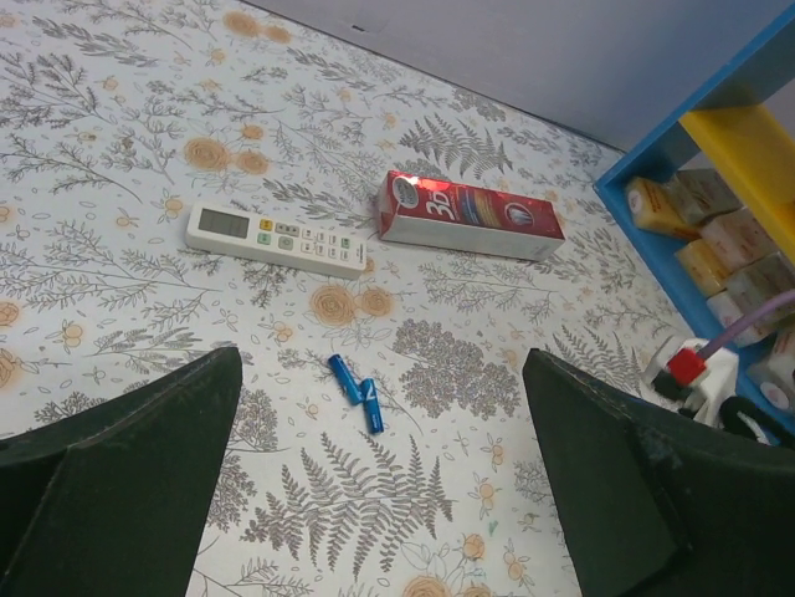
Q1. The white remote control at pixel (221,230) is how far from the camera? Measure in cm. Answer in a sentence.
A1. It's 39.0 centimeters away.

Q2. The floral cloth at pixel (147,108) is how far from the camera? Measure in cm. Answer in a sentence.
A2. It's 44.0 centimeters away.

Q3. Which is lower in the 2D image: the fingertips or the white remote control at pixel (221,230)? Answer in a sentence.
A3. The fingertips are lower in the 2D image.

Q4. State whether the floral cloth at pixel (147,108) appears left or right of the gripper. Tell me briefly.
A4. Hmm, left.

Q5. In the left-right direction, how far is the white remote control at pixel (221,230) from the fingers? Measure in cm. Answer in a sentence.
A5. That's 13.3 centimeters left.

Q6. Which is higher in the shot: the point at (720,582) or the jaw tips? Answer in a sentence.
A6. In the shot, the jaw tips appear higher than the point at (720,582).

